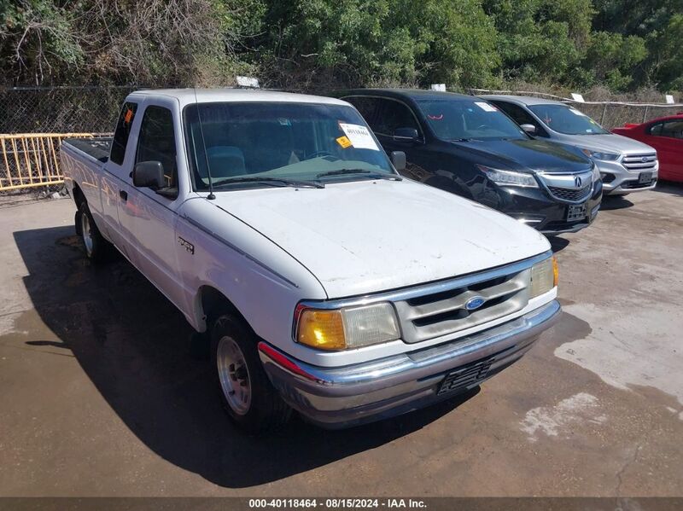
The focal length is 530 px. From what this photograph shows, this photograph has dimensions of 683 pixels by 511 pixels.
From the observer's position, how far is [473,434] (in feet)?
10.9

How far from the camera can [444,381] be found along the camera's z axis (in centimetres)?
279

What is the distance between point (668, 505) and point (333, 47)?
12724mm

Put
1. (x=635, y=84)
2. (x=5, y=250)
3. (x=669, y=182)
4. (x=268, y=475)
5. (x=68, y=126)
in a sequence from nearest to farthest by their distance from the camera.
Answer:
(x=268, y=475)
(x=5, y=250)
(x=68, y=126)
(x=669, y=182)
(x=635, y=84)

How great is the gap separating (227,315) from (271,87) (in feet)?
40.4

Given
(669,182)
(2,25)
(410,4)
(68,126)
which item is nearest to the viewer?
(2,25)

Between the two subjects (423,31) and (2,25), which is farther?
(423,31)

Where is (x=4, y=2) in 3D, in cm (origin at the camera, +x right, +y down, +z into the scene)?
(-518, -389, 818)

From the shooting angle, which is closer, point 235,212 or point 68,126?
point 235,212

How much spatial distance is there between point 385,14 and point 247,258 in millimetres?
12905

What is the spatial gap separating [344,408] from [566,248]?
18.5 feet

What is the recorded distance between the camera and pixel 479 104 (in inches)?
303

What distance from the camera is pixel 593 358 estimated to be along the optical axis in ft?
14.2

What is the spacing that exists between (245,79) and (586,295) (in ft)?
19.9

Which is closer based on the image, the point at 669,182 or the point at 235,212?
the point at 235,212

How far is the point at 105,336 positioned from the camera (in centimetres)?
443

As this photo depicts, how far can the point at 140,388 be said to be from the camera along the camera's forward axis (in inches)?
146

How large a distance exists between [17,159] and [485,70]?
1382 centimetres

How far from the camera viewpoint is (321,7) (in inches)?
526

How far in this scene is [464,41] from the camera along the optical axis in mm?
16172

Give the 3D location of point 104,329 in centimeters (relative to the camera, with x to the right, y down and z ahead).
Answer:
(-202, 63, 455)

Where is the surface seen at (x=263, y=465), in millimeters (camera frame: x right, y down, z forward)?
(-440, 1183, 2996)

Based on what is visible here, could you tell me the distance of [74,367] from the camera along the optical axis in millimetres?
3953
